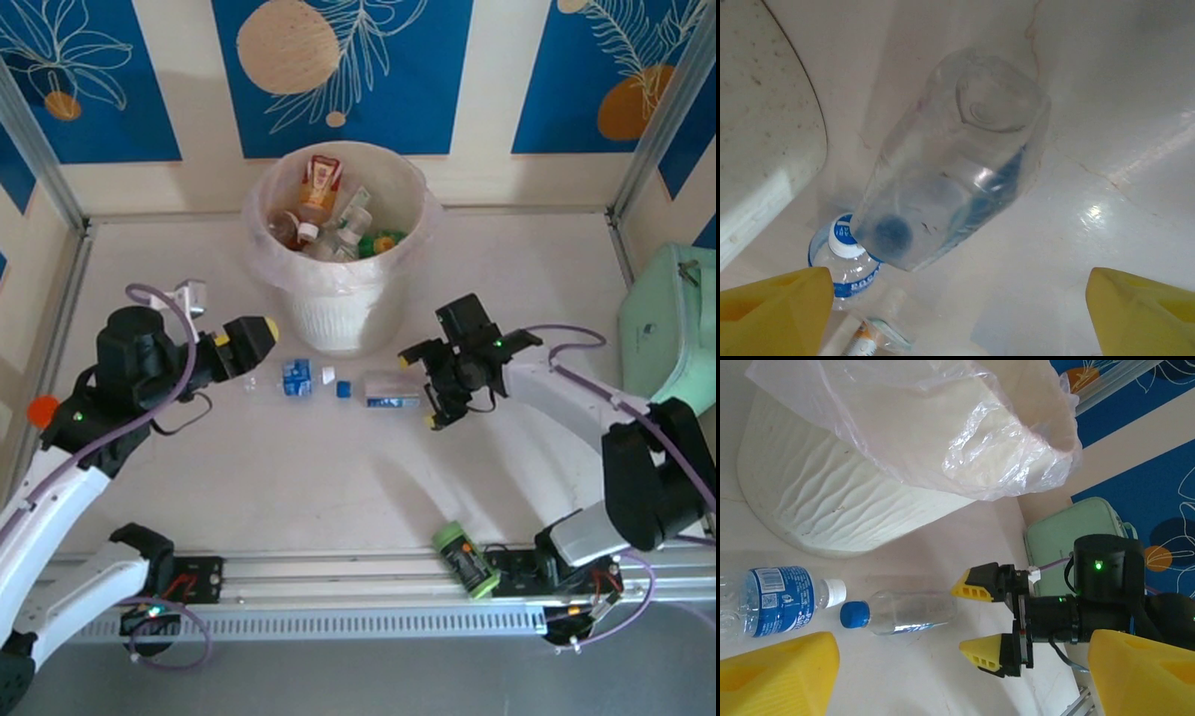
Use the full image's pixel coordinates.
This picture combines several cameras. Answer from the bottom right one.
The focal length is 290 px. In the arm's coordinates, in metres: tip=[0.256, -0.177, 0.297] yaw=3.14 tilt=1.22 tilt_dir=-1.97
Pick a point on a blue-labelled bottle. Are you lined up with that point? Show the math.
Blue-labelled bottle: at (776, 601)
Where the gripper would land if lowered straight down: (730, 704)
Offset right in the picture ≈ -0.009 m (as if seen from straight overhead; perspective puts the point's pixel right of the landing spot)
Offset up in the picture ≈ 0.074 m
Picture right, in the arm's axes = (cos(yaw), sin(yaw)) = (cos(3.14), sin(3.14)) = (-1.000, 0.002)
Picture up, in the arm's axes = (-sin(yaw), cos(yaw)) = (-0.002, -1.000)
Move = offset right × picture right + offset up × picture up = -0.009 × (-1.000, 0.002) + 0.074 × (-0.002, -1.000) = (0.009, -0.074) m
Goal = tip + move = (0.256, -0.177) + (0.009, -0.074) = (0.265, -0.251) m
Length of the move = √(0.009² + (-0.074)²) = 0.075 m
Lined up (within 0.02 m)? 0.075 ≥ 0.02, so no
